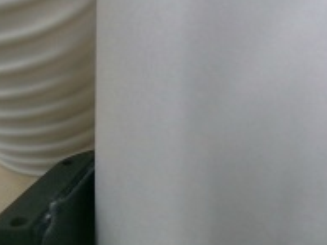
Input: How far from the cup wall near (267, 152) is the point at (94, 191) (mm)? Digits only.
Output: 46
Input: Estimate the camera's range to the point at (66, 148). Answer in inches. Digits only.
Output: 6.9
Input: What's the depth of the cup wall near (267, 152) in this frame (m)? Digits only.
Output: 0.054
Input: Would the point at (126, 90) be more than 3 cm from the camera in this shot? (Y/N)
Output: Y.
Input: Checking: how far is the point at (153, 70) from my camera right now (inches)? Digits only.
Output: 2.3
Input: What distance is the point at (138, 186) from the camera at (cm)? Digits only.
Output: 6.4
